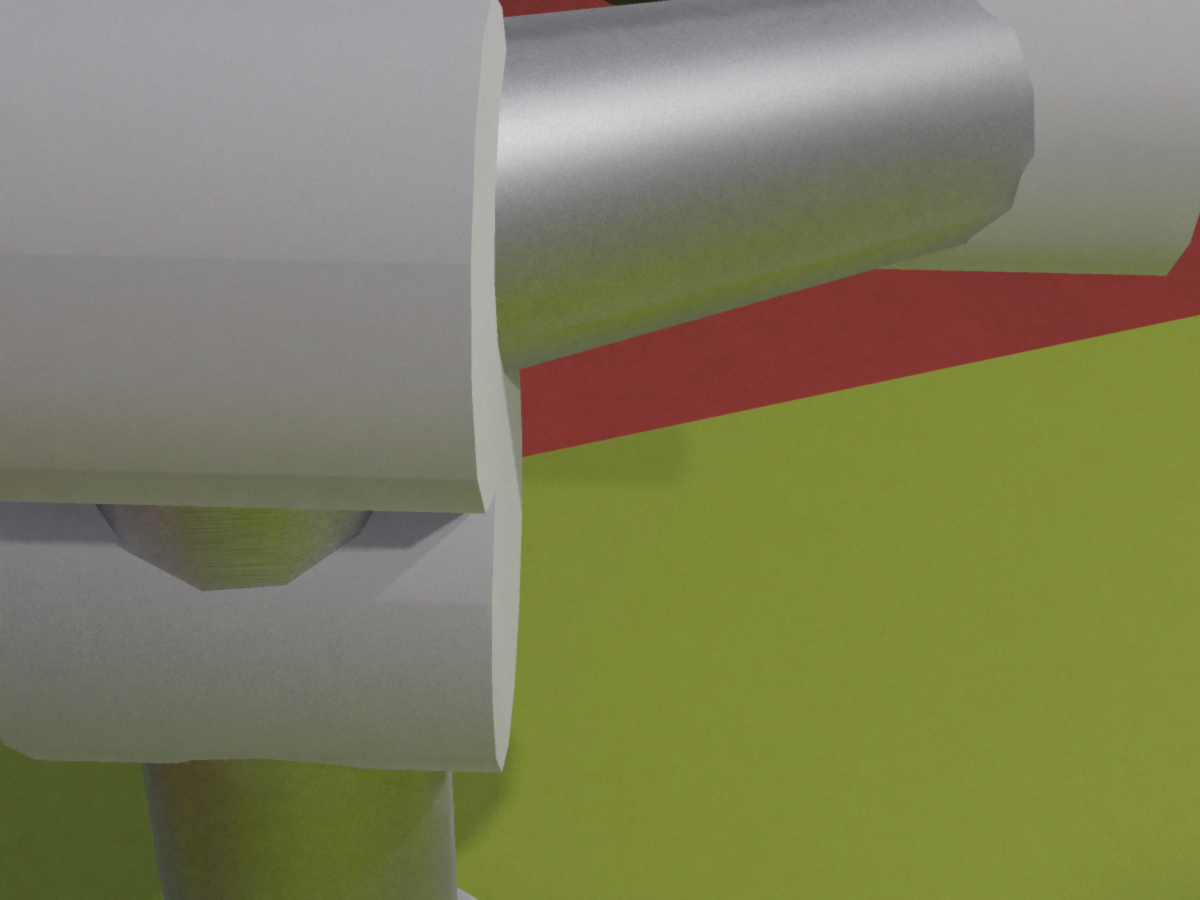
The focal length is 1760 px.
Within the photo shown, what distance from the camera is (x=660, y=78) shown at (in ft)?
1.204

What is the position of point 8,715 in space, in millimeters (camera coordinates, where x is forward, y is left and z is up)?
(365, 122, -55)

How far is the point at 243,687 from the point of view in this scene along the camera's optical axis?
35.6 centimetres

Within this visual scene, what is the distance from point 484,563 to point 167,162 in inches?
4.13

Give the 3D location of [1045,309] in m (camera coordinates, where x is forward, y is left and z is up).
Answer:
(2.383, -0.602, 0.190)

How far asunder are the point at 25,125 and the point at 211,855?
0.608 feet

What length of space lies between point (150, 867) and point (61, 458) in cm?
31.0

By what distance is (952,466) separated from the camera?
31.11 inches

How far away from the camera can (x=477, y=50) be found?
0.967 feet

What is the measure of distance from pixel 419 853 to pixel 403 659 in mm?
86

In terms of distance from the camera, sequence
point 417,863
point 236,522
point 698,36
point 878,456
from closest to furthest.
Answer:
point 236,522 < point 698,36 < point 417,863 < point 878,456

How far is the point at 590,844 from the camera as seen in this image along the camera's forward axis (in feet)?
1.935

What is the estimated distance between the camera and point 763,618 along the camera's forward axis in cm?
69.5

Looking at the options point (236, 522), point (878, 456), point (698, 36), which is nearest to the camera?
point (236, 522)

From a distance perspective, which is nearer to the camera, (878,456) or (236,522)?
(236,522)

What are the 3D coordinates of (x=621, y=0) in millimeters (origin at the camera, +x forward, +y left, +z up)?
(601, -7, 153)

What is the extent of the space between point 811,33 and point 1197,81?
4.49 inches

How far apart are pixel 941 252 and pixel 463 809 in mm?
255

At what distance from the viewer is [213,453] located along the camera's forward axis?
0.995 feet

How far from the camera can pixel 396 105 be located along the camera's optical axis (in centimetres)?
28.8

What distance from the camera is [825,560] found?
0.728 metres

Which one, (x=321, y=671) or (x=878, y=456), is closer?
(x=321, y=671)

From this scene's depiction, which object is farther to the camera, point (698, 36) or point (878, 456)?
point (878, 456)
